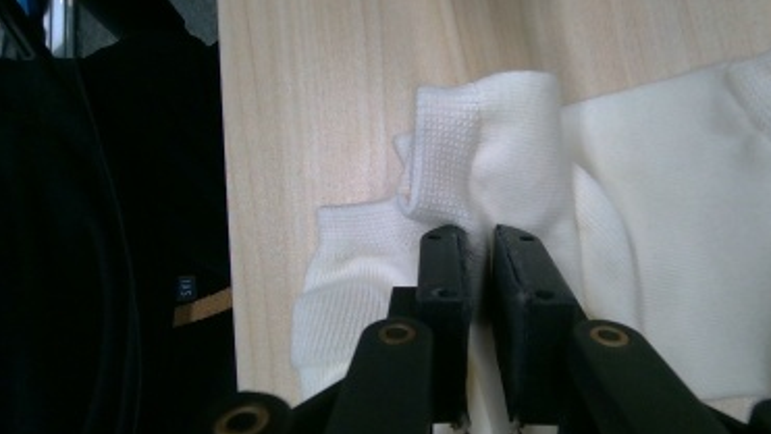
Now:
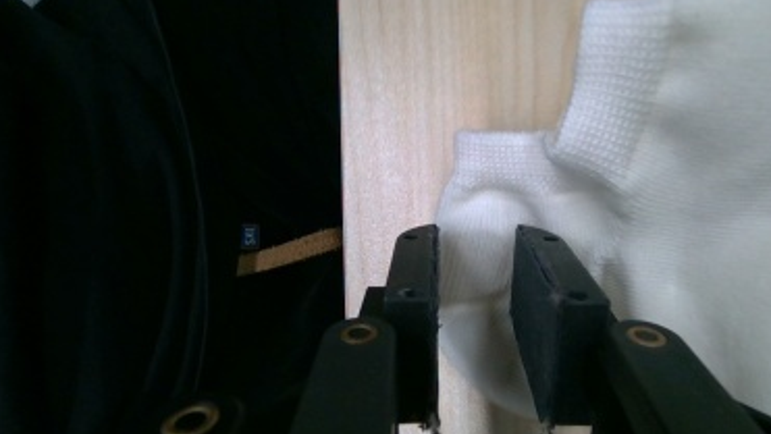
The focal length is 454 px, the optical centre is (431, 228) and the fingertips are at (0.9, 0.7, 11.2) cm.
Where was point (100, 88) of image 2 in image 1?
[28, 161]
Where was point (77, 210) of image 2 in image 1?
[6, 281]
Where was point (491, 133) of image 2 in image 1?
[349, 207]
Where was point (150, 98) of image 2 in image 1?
[79, 166]
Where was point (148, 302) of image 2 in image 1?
[82, 361]
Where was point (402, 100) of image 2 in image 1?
[277, 179]
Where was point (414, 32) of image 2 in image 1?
[286, 118]
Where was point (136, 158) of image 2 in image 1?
[65, 226]
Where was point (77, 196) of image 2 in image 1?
[5, 267]
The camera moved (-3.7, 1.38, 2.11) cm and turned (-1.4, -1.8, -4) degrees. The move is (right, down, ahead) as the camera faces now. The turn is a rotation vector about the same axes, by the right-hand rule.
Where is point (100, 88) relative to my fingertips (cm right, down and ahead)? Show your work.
Same point in image 1: (28, 161)
Lens distortion: small
Corrected for the turn = (28, 161) rotated by (1.4, 1.8, 4) degrees = (57, 125)
Shift in x = 57 - 100 = -43 px
Pixels from centre = 57 - 431 = -374 px
Depth = (focal length * move right - pixels from centre * move ahead) / shift = (454 * (-3.7) - (-374) * 2.11) / (-43) = (-1679.8 - (-789.14)) / (-43) = -890.66 / (-43) = 20.7 cm
Right of the camera ≈ -15.3 cm
Down from the camera ≈ -6.5 cm
From the fingertips = (right, down, depth) - fingertips = (-15.3, -6.5, 20.7) - (0.9, 0.7, 11.2) = (-16.2, -7.2, 9.5) cm
Would the fingertips close on that exact spot? no
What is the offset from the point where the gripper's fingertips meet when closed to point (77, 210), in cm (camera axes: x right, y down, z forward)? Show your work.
Same point in image 1: (6, 281)
Lens distortion: small
Corrected for the turn = (6, 281) rotated by (1.4, 1.8, 4) degrees = (31, 240)
Shift in x = 31 - 77 = -46 px
Pixels from centre = 31 - 431 = -400 px
Depth = (focal length * move right - pixels from centre * move ahead) / shift = (454 * (-3.7) - (-400) * 2.11) / (-46) = (-1679.8 - (-844)) / (-46) = -835.8 / (-46) = 18.2 cm
Right of the camera ≈ -14.4 cm
Down from the camera ≈ -0.7 cm
From the fingertips = (right, down, depth) - fingertips = (-14.4, -0.7, 18.2) - (0.9, 0.7, 11.2) = (-15.3, -1.4, 7.0) cm
Would the fingertips close on that exact spot? no
